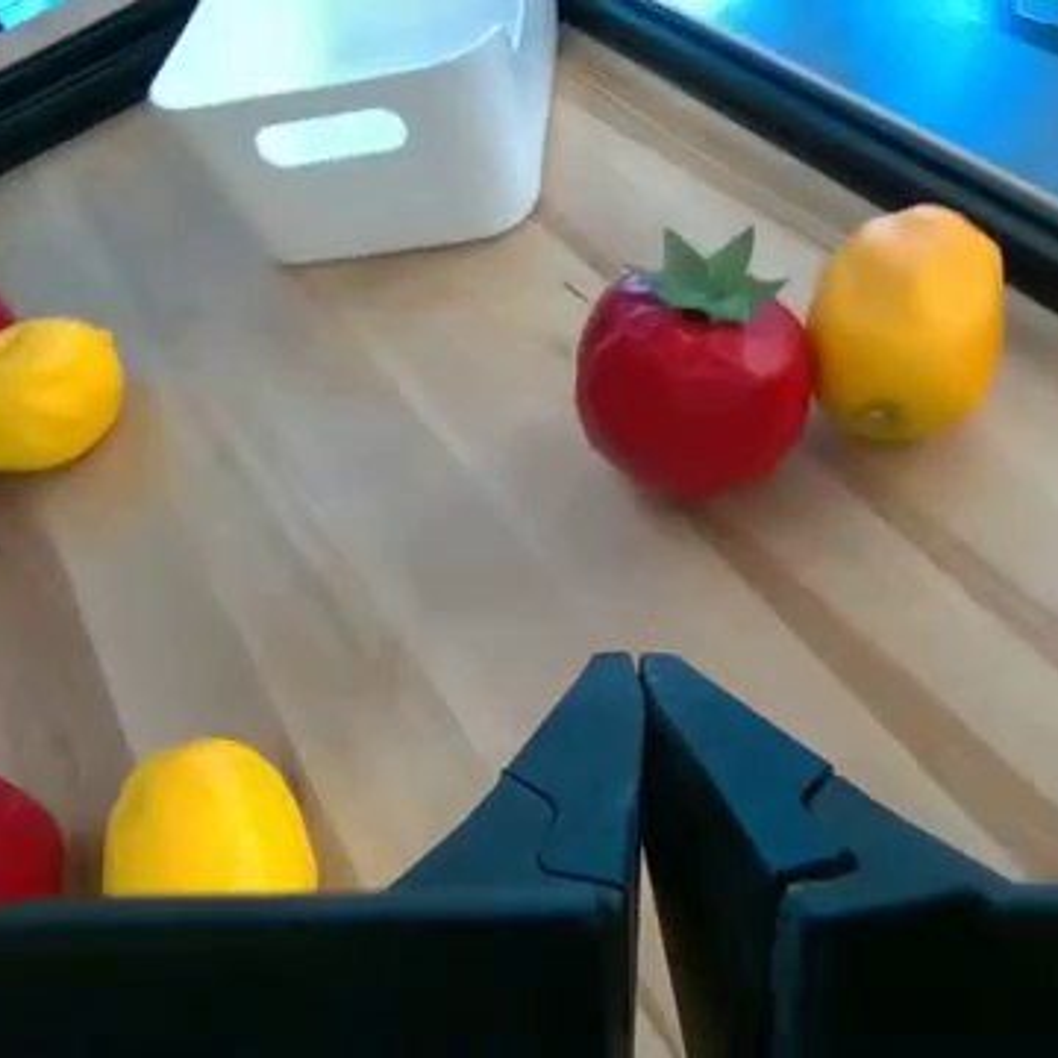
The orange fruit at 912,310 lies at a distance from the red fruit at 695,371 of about 6 cm.
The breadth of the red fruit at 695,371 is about 7 cm.
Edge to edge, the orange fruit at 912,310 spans 5 cm.
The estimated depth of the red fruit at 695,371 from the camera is 25 cm.
